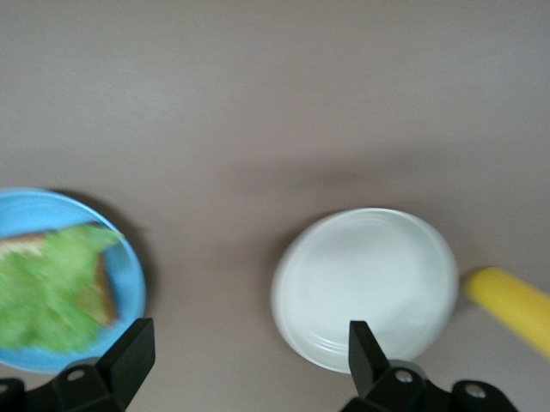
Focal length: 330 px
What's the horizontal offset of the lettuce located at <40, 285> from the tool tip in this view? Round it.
Left 8 inches.
